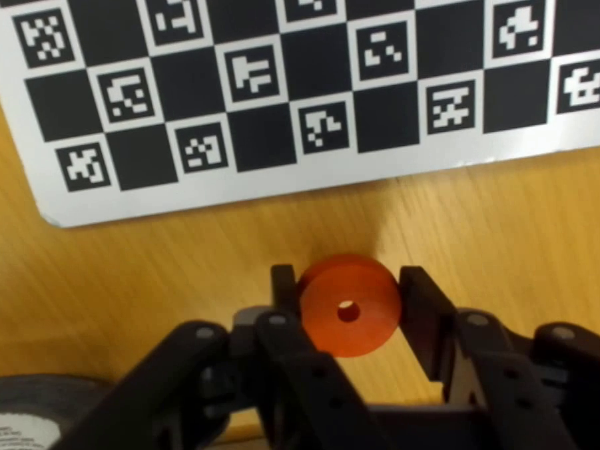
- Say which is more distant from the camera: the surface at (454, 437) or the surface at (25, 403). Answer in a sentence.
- In terms of distance to the camera, between the surface at (454, 437) and the surface at (25, 403) the larger belongs to the surface at (25, 403).
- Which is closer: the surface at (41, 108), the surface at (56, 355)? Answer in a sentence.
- The nearer to the camera, of the surface at (41, 108) and the surface at (56, 355), is the surface at (41, 108).
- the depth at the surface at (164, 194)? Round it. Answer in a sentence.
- The range from the camera to the surface at (164, 194) is 16 cm.
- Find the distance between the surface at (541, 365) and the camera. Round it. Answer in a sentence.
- Along the camera's viewing axis, the surface at (541, 365) is 12 cm out.
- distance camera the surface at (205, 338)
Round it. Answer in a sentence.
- In camera coordinates, the surface at (205, 338) has a depth of 11 cm.
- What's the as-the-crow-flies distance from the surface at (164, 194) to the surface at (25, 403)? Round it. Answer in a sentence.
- Measured in 3D, the distance from the surface at (164, 194) to the surface at (25, 403) is 10 cm.
